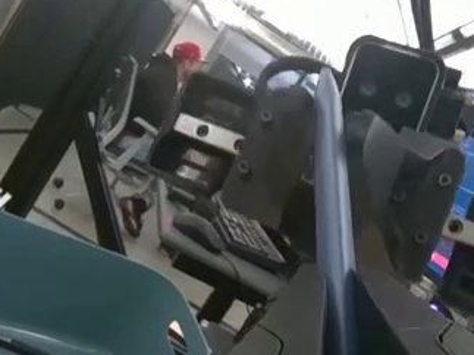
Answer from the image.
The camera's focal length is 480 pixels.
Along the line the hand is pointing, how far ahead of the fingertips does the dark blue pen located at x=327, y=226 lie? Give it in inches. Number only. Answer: 0.3
